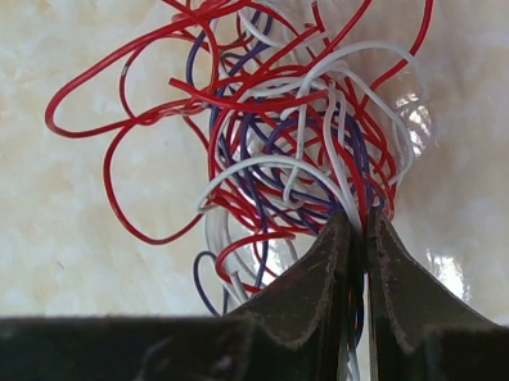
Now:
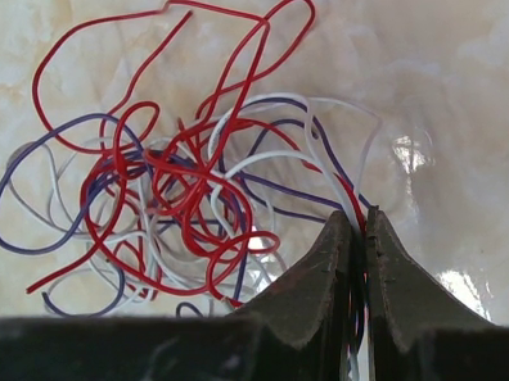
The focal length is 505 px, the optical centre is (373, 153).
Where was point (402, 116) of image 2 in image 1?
[483, 96]
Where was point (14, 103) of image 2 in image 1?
[41, 12]
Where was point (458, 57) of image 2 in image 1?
out of view
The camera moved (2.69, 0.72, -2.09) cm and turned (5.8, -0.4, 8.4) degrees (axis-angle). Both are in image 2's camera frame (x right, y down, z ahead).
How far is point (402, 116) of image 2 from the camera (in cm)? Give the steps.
Match in image 1: (483, 96)
Lens distortion: small
Without the rotation = (483, 96) rotated by (-5.8, 0.4, -8.4) degrees = (480, 132)
Disparity in x = 480 − 402 = 78 px
Pixels from centre = 480 − 373 = 107 px
Depth = (focal length × move right − pixels from centre × move ahead) / disparity = (505 × 2.69 − 107 × (-2.09)) / 78 = (1358.45 − (-223.63)) / 78 = 1582.08 / 78 = 20.3 cm
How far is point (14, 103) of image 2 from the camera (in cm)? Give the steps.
Match in image 1: (41, 12)
Lens distortion: too large to triangulate
Depth ≈ 25.7 cm
